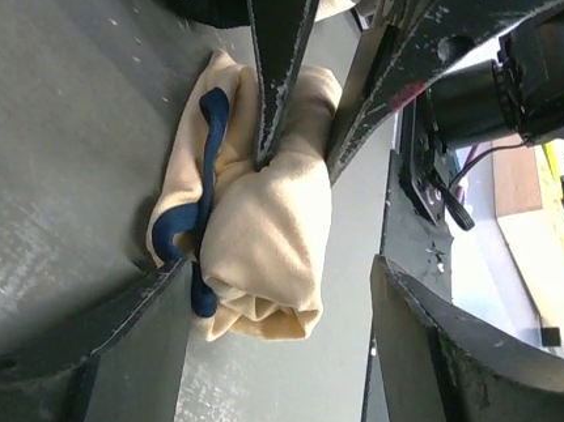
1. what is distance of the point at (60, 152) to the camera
Roughly 13.3 cm from the viewpoint.
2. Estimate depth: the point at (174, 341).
Estimated at 12.7 cm.
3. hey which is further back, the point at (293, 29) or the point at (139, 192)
Probably the point at (139, 192).
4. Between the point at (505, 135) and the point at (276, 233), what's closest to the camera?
The point at (276, 233) is nearer the lens.
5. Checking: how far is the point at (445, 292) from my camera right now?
Close to 38.0 cm.
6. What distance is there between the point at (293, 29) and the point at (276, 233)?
It's about 5.9 cm.
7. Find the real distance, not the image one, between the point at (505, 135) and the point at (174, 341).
It comes to 34.1 cm.
